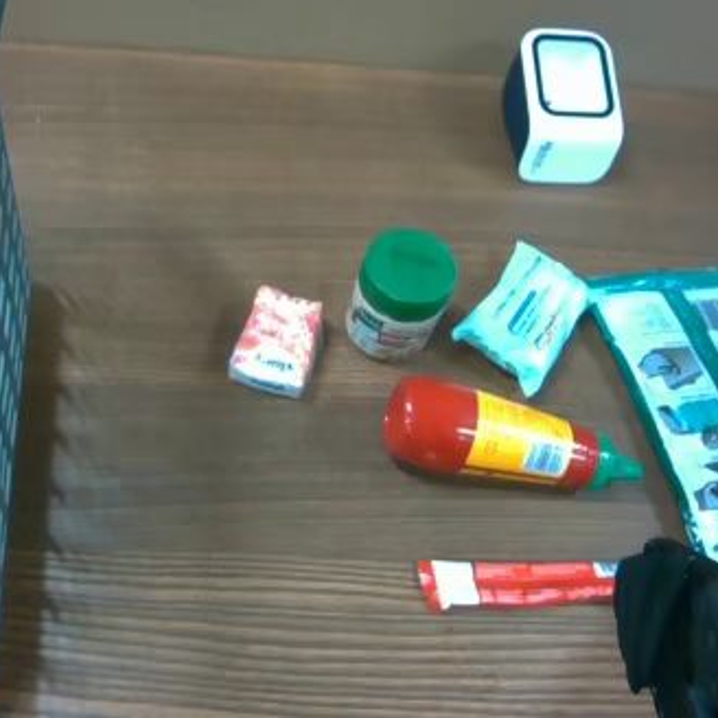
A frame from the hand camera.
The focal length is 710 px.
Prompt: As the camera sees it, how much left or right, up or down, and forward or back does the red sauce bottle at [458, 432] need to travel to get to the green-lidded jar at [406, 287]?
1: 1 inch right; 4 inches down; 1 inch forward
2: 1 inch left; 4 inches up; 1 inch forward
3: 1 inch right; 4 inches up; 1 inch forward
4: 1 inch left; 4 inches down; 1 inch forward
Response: 2: 1 inch left; 4 inches up; 1 inch forward

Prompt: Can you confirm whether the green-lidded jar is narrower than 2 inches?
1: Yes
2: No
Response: 2: No

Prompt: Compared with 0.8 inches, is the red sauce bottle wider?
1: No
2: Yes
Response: 2: Yes

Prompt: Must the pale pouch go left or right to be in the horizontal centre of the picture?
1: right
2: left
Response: 2: left

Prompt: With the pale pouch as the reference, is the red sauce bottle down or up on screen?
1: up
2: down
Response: 2: down

